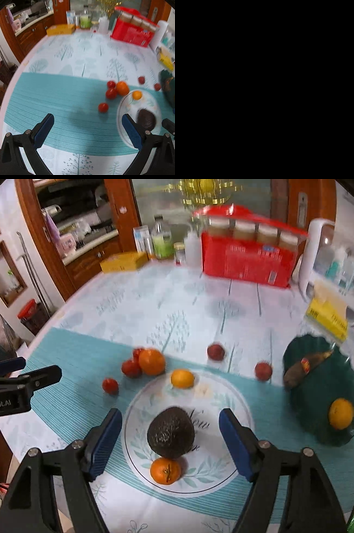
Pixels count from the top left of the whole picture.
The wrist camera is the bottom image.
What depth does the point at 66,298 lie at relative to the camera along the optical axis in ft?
3.656

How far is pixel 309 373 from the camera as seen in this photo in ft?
0.800

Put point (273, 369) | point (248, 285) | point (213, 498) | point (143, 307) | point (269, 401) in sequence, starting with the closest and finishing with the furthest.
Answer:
point (213, 498)
point (269, 401)
point (273, 369)
point (143, 307)
point (248, 285)

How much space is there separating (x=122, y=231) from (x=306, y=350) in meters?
0.844

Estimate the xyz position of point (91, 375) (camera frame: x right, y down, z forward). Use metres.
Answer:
(-0.171, 0.037, 0.297)

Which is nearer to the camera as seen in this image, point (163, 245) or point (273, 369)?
point (273, 369)

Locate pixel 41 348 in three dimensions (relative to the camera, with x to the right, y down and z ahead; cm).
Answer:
(-39.7, -2.9, 37.1)

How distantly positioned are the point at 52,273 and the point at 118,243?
0.897 metres

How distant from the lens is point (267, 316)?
351 millimetres

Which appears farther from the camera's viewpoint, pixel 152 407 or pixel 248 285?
pixel 248 285

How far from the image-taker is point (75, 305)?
0.472 meters

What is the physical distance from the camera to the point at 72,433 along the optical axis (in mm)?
228

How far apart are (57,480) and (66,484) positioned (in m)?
0.262

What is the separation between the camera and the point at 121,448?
213 mm

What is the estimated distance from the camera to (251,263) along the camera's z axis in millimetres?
385

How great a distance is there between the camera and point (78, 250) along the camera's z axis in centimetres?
105.8

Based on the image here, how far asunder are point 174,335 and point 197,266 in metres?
0.351
